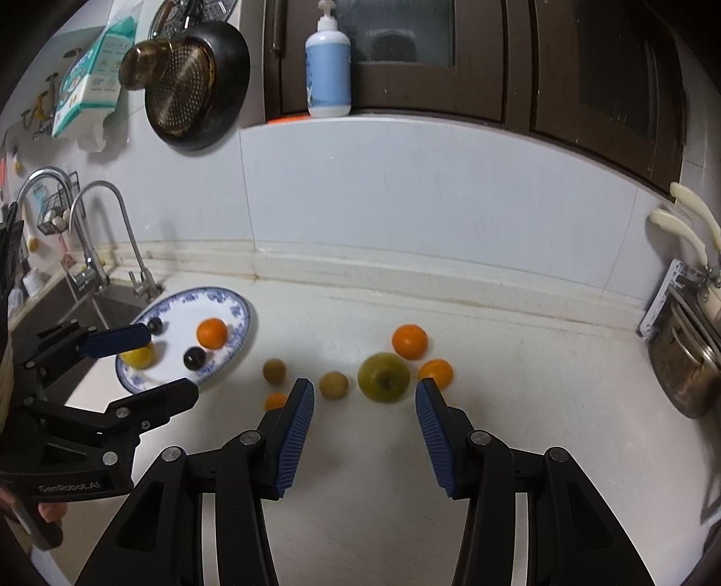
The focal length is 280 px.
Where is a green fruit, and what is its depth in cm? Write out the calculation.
Position in the image: (384, 375)
Edges: (366, 395), (402, 359)
Apparent span = √((402 - 366)² + (395 - 359)²) = 51 px
Real span ≈ 4.7 cm
Distance = focal length × real span / apparent span = 280 × 4.7 / 51 = 25.8 cm
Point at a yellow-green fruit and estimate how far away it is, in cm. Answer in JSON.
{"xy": [139, 359], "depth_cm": 25.6}
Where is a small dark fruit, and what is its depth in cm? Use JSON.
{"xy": [193, 359], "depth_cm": 26.9}
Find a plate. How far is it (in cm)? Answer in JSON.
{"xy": [184, 310], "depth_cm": 36.7}
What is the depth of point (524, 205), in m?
0.298
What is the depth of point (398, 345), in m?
0.300
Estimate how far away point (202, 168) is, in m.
0.352
